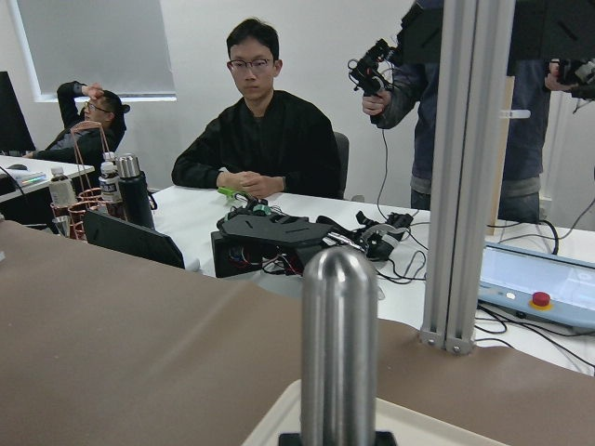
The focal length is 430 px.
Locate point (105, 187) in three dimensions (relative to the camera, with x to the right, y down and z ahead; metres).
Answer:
(-0.550, -0.098, 1.224)

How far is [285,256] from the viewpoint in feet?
3.233

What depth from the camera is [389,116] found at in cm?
138.0

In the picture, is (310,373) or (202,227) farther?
(202,227)

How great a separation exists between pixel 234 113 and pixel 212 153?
0.177 meters

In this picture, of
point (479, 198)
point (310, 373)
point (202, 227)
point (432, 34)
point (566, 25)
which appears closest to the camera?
point (310, 373)

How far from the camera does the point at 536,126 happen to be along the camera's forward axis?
117.2 cm

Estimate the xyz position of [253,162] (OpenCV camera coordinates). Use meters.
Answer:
(-0.172, -0.227, 1.638)

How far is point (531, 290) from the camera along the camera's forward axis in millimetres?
826

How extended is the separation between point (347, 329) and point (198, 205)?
1411mm

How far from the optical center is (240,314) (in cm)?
69.3

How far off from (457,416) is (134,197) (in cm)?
98.7

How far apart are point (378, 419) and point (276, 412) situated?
0.117 metres

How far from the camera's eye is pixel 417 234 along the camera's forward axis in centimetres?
115.6

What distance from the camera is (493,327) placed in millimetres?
776

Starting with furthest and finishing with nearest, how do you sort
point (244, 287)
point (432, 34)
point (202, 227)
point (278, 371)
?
point (202, 227) → point (432, 34) → point (244, 287) → point (278, 371)

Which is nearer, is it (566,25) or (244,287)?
(244,287)

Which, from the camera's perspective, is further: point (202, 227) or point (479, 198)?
point (202, 227)

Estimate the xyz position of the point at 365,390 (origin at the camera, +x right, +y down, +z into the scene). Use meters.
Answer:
(0.015, 0.038, 0.096)

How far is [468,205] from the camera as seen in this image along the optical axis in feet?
1.613

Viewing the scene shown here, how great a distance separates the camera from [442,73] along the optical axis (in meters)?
0.448

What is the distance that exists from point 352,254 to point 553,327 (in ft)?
2.659

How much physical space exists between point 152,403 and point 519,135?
1116mm
